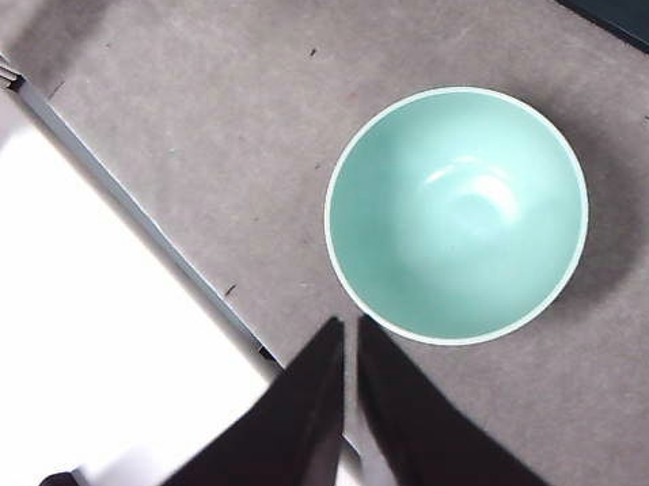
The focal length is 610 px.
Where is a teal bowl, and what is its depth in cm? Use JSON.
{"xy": [455, 204], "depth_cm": 33.4}
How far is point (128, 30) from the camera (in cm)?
45.3
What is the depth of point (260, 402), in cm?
8.8
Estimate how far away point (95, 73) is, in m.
0.454
